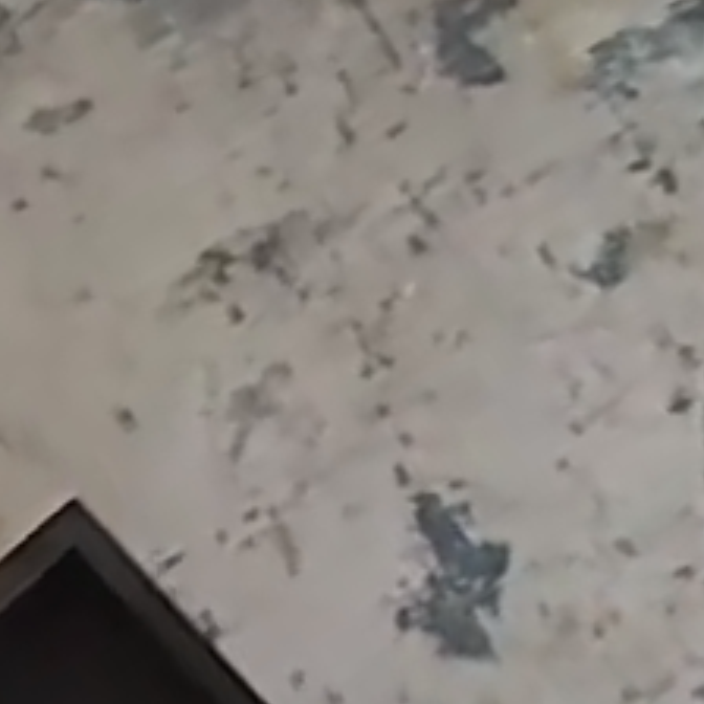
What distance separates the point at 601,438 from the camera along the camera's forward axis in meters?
1.568

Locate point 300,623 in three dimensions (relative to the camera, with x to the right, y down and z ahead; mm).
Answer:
(-45, 231, 1542)

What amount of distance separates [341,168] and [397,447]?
0.948ft

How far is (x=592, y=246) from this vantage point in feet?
5.367

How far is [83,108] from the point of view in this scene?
5.683 feet

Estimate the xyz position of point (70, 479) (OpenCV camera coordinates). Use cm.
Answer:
(-24.9, 11.2, 157.8)

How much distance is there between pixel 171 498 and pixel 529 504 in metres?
0.317

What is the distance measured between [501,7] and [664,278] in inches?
13.11

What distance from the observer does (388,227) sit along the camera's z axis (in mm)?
1666

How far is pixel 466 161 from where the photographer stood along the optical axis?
169.2cm

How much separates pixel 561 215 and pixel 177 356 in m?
0.384

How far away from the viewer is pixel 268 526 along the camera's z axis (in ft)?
5.183

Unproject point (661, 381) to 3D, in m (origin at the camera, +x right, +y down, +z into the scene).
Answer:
(0.274, 0.025, 1.582)

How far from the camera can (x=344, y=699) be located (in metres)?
1.494

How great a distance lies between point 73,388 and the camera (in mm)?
1634

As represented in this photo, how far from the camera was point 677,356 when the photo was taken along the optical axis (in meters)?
1.597

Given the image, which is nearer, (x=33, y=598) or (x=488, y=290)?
(x=33, y=598)

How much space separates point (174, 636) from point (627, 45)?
3.576 feet

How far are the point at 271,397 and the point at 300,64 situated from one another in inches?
13.90
